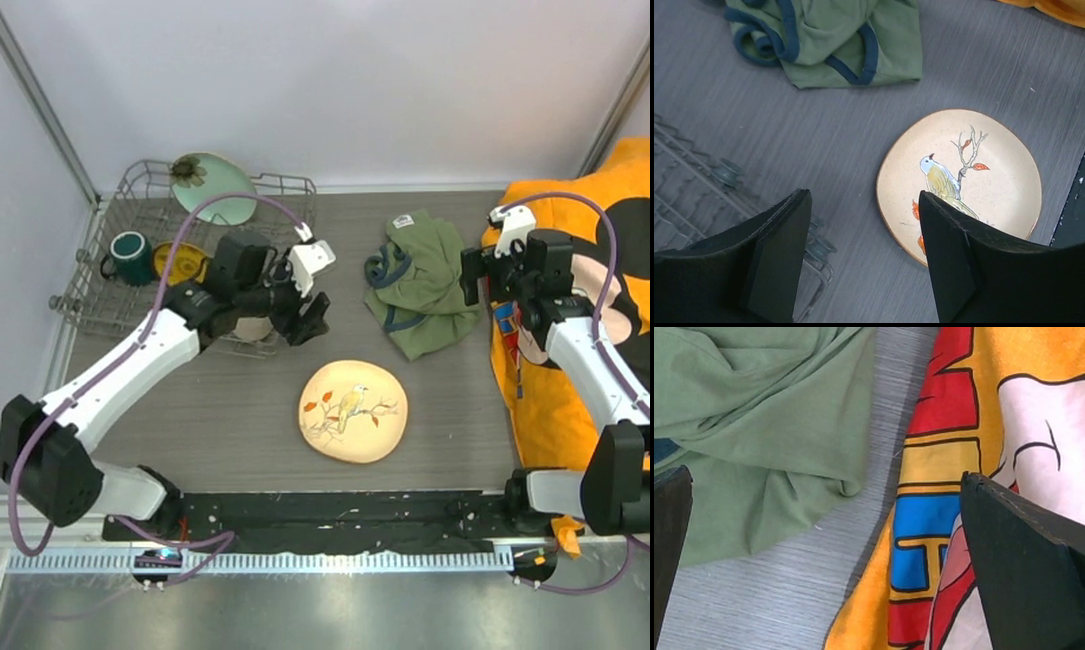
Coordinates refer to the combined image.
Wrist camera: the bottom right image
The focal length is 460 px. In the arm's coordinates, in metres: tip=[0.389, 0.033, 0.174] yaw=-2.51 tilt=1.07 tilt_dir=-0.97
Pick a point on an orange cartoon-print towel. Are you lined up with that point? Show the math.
Orange cartoon-print towel: at (1066, 381)
Where the gripper would land if lowered vertically: (811, 499)
Gap right in the image ≈ 0.113 m
Gap up in the image ≈ 0.051 m
Image right, in the arm's axes = (cos(yaw), sin(yaw)) = (cos(-2.51), sin(-2.51)) = (-0.807, -0.590)
Image up, in the arm's axes = (-sin(yaw), cos(yaw)) = (0.590, -0.807)
Move = gap right * image right + gap up * image up = 0.113 * (-0.807, -0.590) + 0.051 * (0.590, -0.807) = (-0.061, -0.108) m
Target = tip + move = (0.389, 0.033) + (-0.061, -0.108) = (0.328, -0.075) m
Length of the move = sqrt((-0.061)^2 + (-0.108)^2) = 0.124 m
Lined up (within 0.02 m)? 0.124 >= 0.02, so no
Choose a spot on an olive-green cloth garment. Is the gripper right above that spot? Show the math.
Olive-green cloth garment: at (725, 346)
Where the gripper would land if lowered vertically: (811, 499)
Gap right in the image ≈ -0.051 m
Gap up in the image ≈ 0.084 m
Image right, in the arm's axes = (cos(yaw), sin(yaw)) = (cos(-2.51), sin(-2.51)) = (-0.807, -0.590)
Image up, in the arm's axes = (-sin(yaw), cos(yaw)) = (0.590, -0.807)
Move = gap right * image right + gap up * image up = -0.051 * (-0.807, -0.590) + 0.084 * (0.590, -0.807) = (0.091, -0.038) m
Target = tip + move = (0.389, 0.033) + (0.091, -0.038) = (0.480, -0.005) m
Length of the move = sqrt(0.091^2 + (-0.038)^2) = 0.099 m
Lined up (within 0.02 m)? 0.099 >= 0.02, so no
